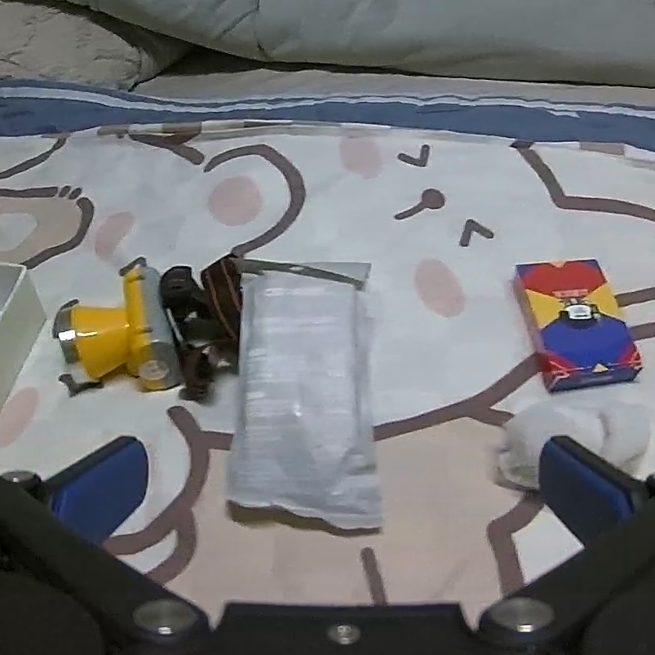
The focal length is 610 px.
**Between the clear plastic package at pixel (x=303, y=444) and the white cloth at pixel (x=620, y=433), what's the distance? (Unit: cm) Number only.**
15.9

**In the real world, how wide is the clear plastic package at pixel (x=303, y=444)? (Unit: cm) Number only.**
6.6

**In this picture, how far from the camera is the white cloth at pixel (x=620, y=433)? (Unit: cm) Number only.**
27.5

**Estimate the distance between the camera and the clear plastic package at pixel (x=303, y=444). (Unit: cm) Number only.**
29.8

